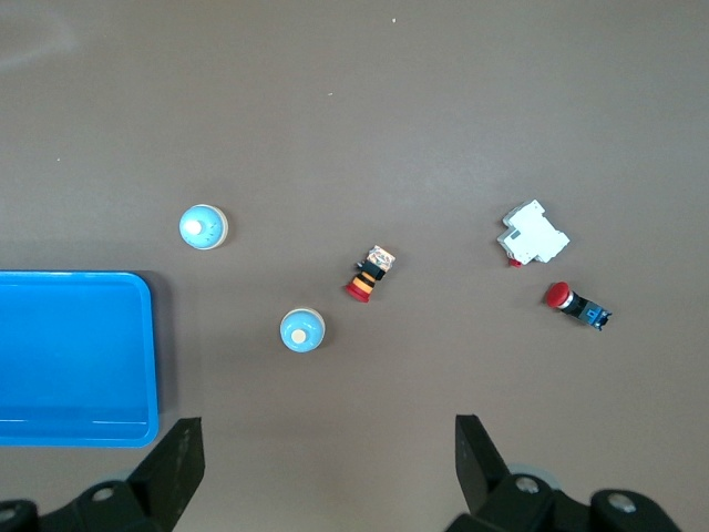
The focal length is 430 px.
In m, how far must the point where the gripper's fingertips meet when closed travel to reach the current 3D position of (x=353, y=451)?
0.531

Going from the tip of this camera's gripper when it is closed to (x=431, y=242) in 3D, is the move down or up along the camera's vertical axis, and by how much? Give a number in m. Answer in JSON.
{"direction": "up", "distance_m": 0.096}

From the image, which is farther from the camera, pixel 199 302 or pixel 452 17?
pixel 199 302

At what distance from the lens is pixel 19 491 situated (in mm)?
687

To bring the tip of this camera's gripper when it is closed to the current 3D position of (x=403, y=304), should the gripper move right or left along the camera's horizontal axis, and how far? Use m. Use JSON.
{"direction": "right", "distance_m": 0.078}

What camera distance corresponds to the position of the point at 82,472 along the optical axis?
67.7cm

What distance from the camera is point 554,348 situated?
61.2cm

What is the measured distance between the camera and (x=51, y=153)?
0.618 meters

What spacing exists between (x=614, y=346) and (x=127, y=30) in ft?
2.681

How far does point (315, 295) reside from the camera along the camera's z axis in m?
0.622

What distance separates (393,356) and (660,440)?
0.409 meters

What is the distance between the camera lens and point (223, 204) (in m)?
0.614

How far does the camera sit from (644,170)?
576 millimetres

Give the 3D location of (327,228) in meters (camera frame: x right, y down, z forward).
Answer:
(-0.042, -0.055, 0.610)

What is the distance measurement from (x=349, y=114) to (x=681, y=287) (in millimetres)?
521

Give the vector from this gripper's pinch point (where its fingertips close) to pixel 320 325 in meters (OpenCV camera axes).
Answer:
(-0.040, 0.020, 0.434)

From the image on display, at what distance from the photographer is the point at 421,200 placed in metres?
0.598

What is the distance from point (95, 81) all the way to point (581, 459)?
892mm

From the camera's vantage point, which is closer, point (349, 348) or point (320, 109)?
point (320, 109)

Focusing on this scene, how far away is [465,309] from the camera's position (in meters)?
0.613

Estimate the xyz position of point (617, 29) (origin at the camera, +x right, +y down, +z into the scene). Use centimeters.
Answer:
(34.2, -31.3, 55.7)

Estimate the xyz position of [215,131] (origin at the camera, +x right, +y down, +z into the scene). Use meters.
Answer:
(-0.200, -0.192, 0.602)

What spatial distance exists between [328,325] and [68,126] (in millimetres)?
473

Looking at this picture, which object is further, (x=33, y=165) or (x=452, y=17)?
(x=33, y=165)

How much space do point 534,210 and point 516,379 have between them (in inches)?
9.67
